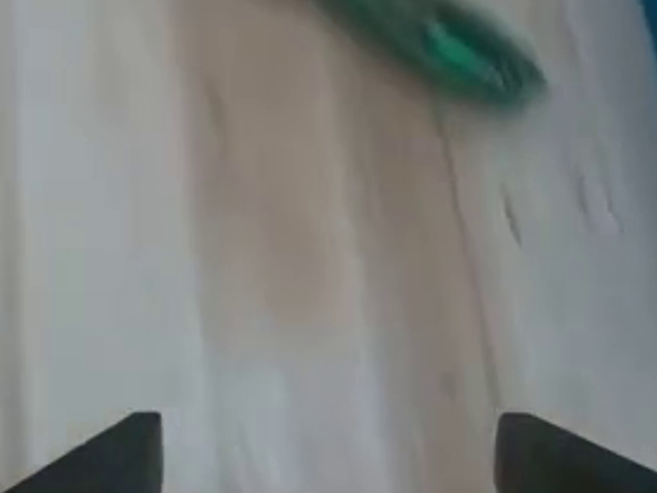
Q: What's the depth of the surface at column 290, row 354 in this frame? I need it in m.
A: Approximately 0.194m.
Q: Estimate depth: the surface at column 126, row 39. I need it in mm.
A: Roughly 212mm from the viewpoint.
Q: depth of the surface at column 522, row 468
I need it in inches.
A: Close to 3.9in.
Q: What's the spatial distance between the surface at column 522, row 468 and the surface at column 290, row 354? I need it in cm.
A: Just about 10.2cm.
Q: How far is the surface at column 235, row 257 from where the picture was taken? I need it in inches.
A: The depth is 7.8in.
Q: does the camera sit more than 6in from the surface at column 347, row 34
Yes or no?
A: Yes
